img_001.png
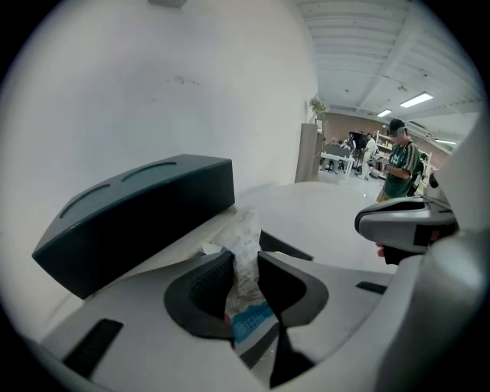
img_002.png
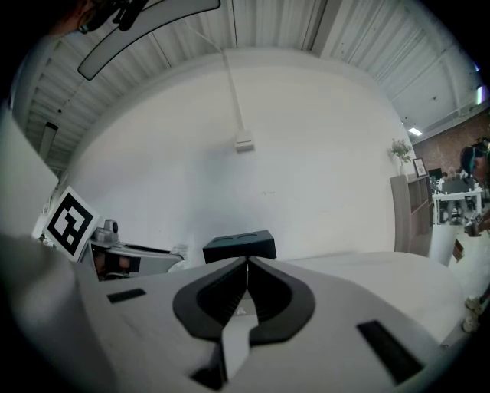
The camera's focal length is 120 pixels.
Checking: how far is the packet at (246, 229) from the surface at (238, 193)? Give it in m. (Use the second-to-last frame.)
0.310 metres.

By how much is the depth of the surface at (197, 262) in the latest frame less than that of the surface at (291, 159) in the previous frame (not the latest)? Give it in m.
0.293 metres.

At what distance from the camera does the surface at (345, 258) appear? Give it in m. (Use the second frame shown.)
0.423 metres.

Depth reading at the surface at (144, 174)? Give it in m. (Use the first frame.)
0.117 metres.

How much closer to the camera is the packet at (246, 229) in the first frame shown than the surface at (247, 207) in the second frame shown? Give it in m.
0.396 metres.

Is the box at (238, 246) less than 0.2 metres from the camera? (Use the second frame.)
No.

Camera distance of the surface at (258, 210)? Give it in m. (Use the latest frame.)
0.505 metres.

